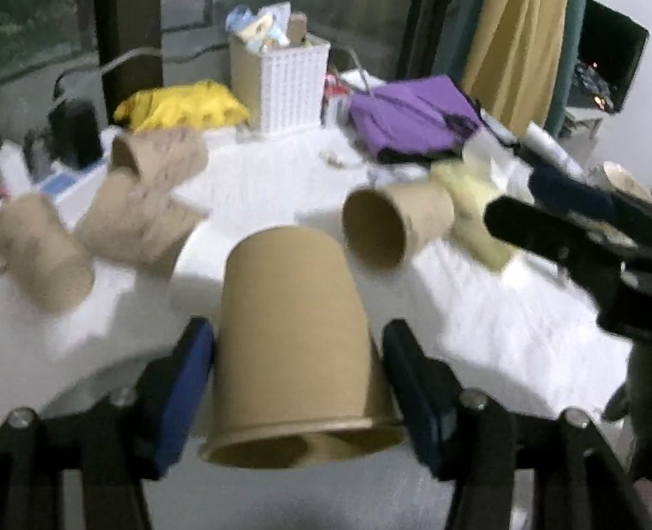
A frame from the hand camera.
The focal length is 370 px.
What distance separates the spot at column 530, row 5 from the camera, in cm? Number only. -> 69.9
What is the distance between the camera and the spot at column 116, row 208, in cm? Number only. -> 23.7
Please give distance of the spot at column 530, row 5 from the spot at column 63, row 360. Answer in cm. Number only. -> 118.2
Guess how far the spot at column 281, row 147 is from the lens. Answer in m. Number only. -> 0.427
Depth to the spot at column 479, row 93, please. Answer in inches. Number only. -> 36.7
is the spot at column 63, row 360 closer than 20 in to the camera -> yes
